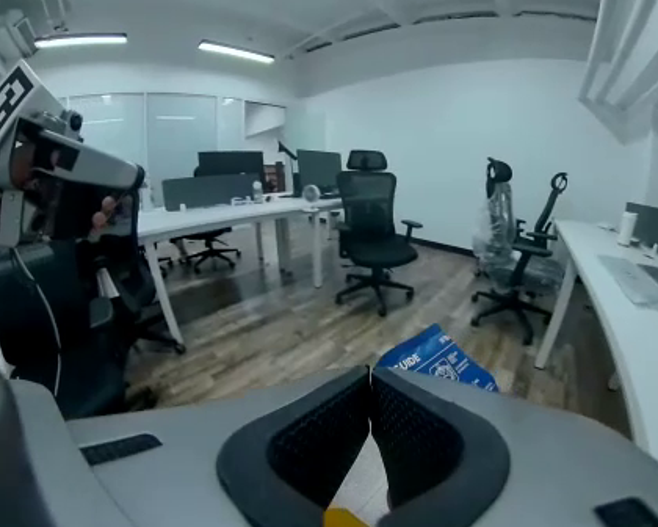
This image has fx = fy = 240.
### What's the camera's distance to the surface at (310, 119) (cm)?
425 cm

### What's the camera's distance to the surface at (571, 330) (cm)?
121 cm

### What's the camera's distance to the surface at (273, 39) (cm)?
339 cm

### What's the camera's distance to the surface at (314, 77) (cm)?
395 cm

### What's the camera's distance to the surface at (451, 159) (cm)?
259 cm

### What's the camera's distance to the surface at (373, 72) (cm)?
303 cm

